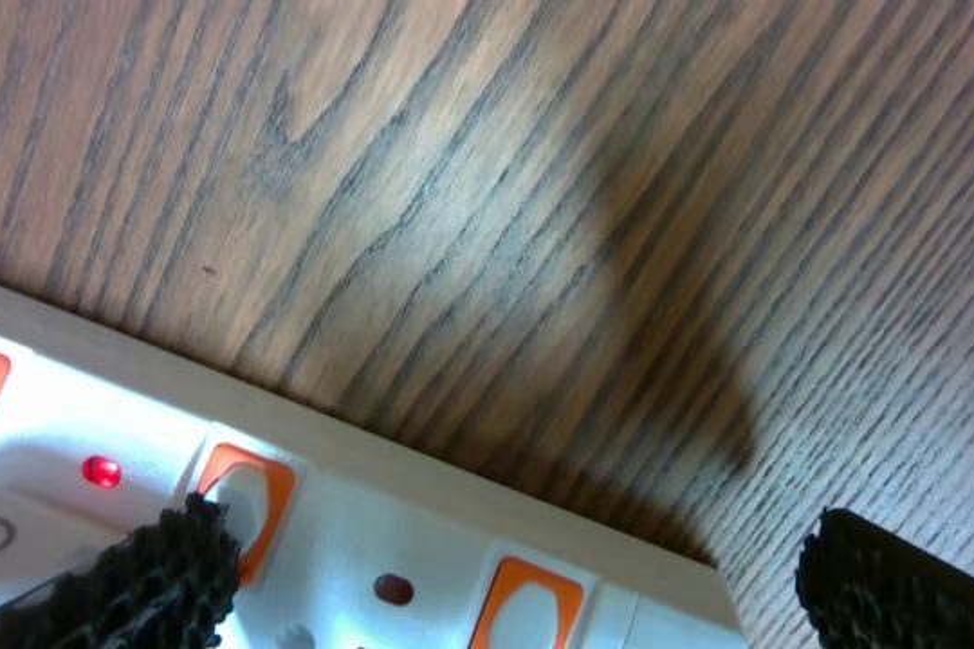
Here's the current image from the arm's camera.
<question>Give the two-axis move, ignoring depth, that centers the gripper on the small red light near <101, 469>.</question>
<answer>About 7.4 centimetres to the left and 0.6 centimetres up.</answer>
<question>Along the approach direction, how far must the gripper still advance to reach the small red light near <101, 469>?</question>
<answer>0.8 centimetres in the pointing direction.</answer>
